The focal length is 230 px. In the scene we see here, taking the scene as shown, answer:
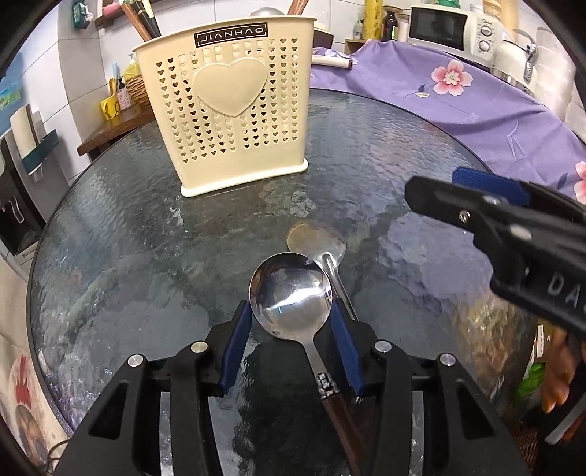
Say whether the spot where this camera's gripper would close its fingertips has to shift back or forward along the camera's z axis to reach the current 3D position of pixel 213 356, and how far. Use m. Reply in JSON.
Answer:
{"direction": "back", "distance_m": 0.054}

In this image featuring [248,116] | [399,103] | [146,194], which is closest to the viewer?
[248,116]

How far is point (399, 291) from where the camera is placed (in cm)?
13.9

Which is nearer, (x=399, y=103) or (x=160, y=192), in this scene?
(x=160, y=192)

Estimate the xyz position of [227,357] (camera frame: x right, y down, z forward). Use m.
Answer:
(-0.025, 0.043, 0.077)

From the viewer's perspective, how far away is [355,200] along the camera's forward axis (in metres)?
0.197

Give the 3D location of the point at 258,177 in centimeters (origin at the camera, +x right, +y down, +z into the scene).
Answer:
(-3.3, -6.8, 21.2)

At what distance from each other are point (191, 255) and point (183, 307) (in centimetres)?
4.3

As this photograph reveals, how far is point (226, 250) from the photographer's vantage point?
16.2cm

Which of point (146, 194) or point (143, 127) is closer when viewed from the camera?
point (146, 194)

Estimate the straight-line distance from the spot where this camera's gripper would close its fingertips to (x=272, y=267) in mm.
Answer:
26

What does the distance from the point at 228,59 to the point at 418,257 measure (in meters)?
0.209

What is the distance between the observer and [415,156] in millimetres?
259

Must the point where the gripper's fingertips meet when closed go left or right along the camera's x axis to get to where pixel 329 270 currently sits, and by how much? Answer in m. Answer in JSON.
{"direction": "right", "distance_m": 0.025}

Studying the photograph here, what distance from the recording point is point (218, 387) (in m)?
0.064

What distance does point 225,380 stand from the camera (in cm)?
6.7

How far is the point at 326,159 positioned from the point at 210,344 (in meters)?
0.226

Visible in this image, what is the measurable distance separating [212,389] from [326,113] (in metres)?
0.427

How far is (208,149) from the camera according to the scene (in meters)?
0.175

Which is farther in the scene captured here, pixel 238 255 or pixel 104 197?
pixel 104 197

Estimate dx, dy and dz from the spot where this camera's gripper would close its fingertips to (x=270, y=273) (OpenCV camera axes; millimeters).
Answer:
(-13, -19, 2)

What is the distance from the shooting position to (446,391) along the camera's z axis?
0.049 metres

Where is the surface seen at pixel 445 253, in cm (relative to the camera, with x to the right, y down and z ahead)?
(12.8, 0.6, 15.7)

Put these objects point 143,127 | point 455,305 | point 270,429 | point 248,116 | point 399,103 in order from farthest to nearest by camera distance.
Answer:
point 399,103 → point 143,127 → point 248,116 → point 455,305 → point 270,429

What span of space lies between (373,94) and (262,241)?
2.213ft

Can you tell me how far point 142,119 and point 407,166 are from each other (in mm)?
751

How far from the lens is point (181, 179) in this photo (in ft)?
0.628
